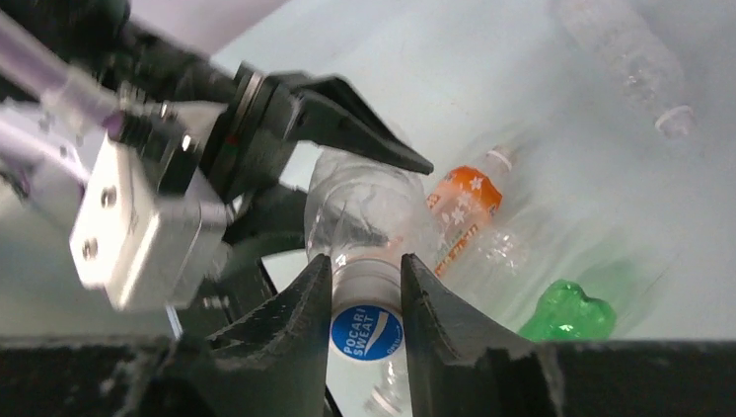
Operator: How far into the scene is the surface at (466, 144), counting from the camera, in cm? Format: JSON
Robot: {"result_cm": 50.3}
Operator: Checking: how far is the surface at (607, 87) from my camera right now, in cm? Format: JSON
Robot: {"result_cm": 48.1}
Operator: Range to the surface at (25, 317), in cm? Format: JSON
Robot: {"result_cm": 58.9}
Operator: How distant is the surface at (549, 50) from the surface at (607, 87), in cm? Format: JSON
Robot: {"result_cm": 8.6}
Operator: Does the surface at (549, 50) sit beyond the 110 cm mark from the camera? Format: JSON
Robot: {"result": false}
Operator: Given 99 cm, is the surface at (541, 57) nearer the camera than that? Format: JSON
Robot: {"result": true}
